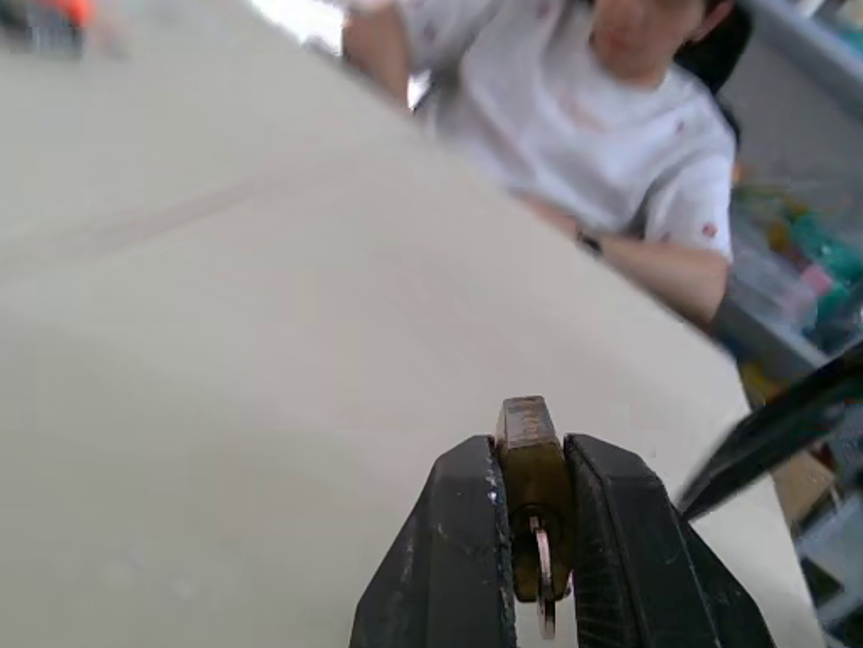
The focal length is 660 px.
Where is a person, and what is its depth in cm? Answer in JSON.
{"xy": [587, 120], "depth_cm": 88.4}
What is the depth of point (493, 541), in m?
0.069
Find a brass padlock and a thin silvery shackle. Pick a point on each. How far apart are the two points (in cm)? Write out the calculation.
Brass padlock: at (530, 490), depth ~ 9.1 cm
Thin silvery shackle: at (544, 579), depth ~ 9.0 cm
Offset across the image ~ 1.2 cm
Depth offset = 9.1 - 9.0 = 0.1 cm
Total distance = sqrt(offset across the image**2 + depth offset**2) = sqrt(1.2**2 + 0.1**2) = 1.2 cm
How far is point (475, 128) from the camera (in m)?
0.890
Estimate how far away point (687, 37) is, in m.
0.845
